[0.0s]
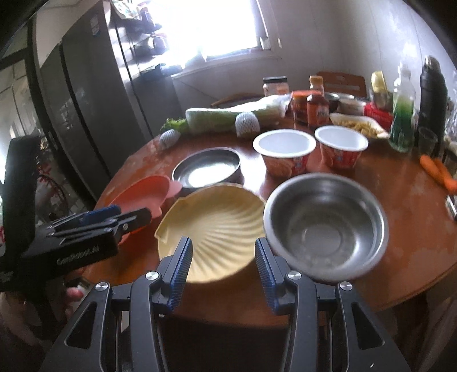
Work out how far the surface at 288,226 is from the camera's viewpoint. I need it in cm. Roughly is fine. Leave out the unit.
20

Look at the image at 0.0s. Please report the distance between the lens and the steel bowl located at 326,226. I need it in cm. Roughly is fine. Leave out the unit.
20

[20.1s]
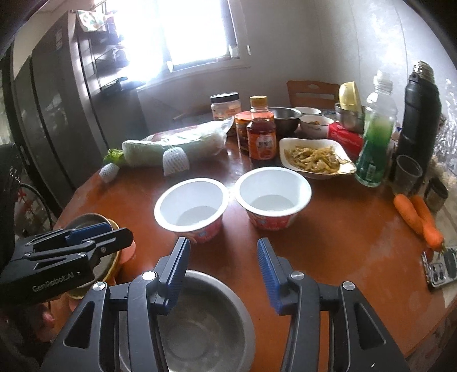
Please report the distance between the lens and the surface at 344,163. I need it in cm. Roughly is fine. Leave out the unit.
31

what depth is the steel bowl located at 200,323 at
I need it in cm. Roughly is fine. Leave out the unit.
16

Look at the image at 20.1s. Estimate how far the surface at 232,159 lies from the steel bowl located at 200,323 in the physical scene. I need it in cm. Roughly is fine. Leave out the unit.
36

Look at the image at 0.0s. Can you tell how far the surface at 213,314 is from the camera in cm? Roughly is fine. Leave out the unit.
15

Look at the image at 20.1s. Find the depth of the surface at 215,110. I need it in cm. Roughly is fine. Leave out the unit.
52

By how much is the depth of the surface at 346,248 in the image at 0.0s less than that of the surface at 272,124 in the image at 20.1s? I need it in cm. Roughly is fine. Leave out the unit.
16

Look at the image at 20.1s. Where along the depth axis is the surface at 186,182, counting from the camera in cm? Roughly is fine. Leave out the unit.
28

